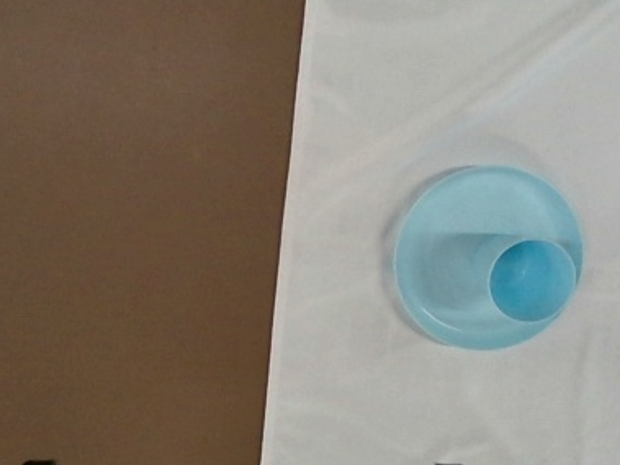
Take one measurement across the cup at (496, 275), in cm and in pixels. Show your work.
Real size ≈ 13.8 cm
Edge pixels: (427, 268), (575, 285)
Size in the image = sqrt((575 - 427)^2 + (285 - 268)^2) = 149 px
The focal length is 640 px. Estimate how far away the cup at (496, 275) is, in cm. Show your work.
Depth = focal length * real size / size in the image = 640 * 13.8 / 149 = 59.3 cm
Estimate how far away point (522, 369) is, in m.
0.661
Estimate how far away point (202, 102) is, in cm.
61.6
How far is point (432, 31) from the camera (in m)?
0.598
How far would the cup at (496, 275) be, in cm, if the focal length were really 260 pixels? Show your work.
Depth = focal length * real size / size in the image = 260 * 13.8 / 149 = 24.1 cm
